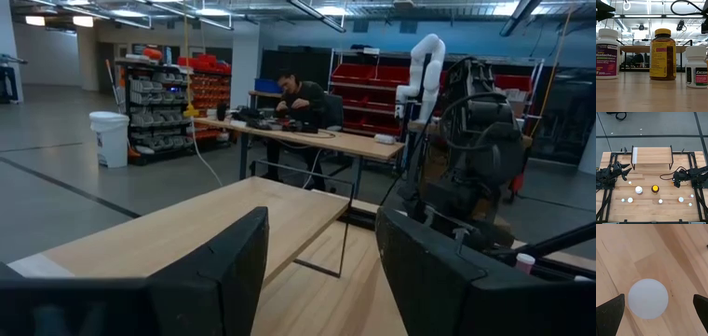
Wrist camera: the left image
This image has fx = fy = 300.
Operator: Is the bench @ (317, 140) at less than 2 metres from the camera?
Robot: No
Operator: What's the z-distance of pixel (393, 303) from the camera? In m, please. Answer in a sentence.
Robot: The z-distance from the camera to pixel (393, 303) is 0.50 metres.
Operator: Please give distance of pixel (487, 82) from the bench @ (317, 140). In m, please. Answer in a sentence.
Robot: From pixel (487, 82) to the bench @ (317, 140) it is 1.90 metres.
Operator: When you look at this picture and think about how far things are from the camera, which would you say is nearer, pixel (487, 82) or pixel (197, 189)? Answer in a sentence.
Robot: Of pixel (487, 82) and pixel (197, 189), the camera is closer to pixel (487, 82).
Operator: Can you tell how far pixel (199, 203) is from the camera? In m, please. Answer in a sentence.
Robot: The range from the camera to pixel (199, 203) is 0.45 metres.
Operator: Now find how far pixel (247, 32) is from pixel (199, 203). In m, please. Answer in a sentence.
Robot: The straight-line distance between pixel (199, 203) and pixel (247, 32) is 5.42 metres.
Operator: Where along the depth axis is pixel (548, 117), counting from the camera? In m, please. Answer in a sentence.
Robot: The z-distance from the camera to pixel (548, 117) is 4.44 metres.
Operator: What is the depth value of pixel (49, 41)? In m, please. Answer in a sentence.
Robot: Pixel (49, 41) has a depth from the camera of 4.94 metres.
